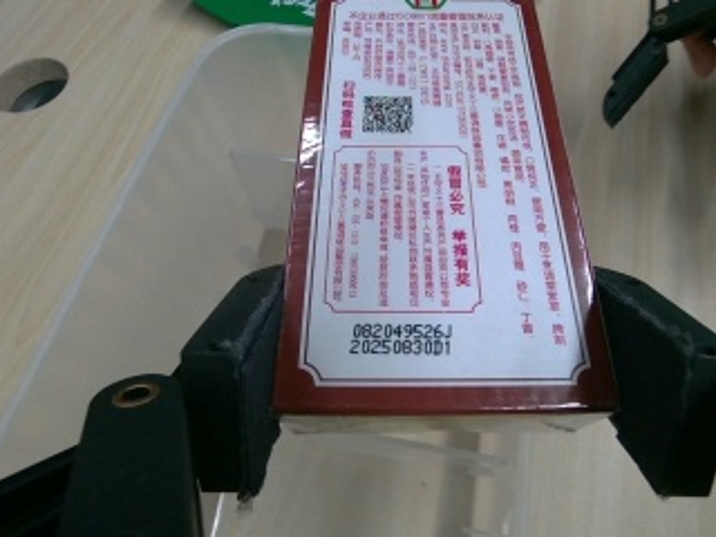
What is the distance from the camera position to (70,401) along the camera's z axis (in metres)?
0.152

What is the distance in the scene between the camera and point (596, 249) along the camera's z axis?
24.2 cm

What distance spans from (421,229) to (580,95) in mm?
263

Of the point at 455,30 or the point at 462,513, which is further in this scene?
the point at 462,513

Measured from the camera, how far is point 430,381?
72mm

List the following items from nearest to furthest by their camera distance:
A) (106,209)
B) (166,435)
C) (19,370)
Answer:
(166,435) → (19,370) → (106,209)

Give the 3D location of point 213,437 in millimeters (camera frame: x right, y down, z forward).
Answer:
(-19, 23, 67)

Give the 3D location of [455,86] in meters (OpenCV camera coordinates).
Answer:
(0.020, -0.038, 0.098)

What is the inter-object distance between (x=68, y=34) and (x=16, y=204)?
146mm

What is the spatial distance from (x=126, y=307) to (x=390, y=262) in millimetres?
123

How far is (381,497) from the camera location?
0.197m

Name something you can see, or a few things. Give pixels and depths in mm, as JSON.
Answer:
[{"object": "glossy printed cardboard box", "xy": [428, 202], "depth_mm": 86}]

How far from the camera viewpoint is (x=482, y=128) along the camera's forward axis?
0.305 feet

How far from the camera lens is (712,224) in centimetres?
24.3

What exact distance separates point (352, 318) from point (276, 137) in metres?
0.182

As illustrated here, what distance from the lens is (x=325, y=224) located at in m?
0.085

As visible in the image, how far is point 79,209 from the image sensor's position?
281 millimetres

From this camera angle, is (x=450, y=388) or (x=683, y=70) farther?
(x=683, y=70)
